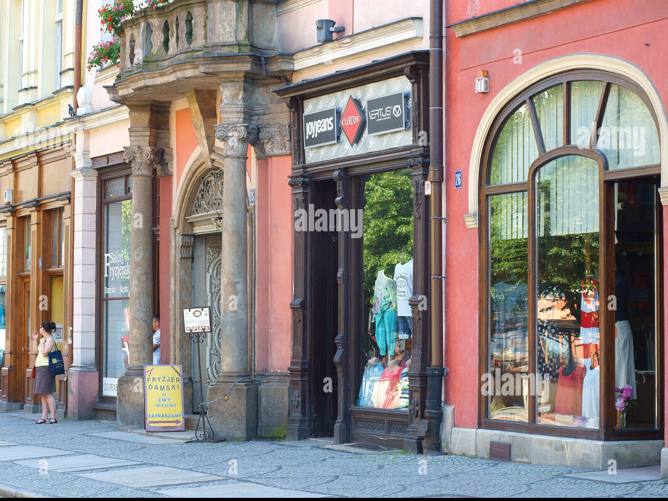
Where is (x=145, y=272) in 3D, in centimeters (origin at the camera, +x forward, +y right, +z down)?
(1808, -305, 36)

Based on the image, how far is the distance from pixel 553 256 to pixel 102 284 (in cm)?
1066

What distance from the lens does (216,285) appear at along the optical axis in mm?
17725

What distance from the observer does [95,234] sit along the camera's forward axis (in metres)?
20.3

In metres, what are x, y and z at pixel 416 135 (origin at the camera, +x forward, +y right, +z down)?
(13.14, 0.97, -1.35)

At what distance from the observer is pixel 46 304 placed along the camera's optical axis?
21.9 metres

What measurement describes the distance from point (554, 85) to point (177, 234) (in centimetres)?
802

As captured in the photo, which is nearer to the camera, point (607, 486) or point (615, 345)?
point (607, 486)

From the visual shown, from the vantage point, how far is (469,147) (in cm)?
1259

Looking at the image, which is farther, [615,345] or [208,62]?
[208,62]

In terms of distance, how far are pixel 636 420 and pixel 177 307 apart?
855 cm

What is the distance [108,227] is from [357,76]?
25.6 feet

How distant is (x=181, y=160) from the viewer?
1785 cm

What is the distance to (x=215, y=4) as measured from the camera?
15376 millimetres

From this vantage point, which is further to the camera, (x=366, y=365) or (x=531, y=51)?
(x=366, y=365)

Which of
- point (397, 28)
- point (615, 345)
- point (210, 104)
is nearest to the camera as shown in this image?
point (615, 345)

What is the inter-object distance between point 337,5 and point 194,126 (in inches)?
134

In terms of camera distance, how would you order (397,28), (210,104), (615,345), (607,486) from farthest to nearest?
(210,104) > (397,28) > (615,345) > (607,486)

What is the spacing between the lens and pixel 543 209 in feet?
38.9

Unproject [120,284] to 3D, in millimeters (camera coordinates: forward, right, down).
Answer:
(19763, -3780, 604)

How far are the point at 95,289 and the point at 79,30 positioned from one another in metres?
4.75

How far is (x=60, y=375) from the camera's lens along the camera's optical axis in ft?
65.9

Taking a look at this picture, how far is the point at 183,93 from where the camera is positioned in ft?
55.1
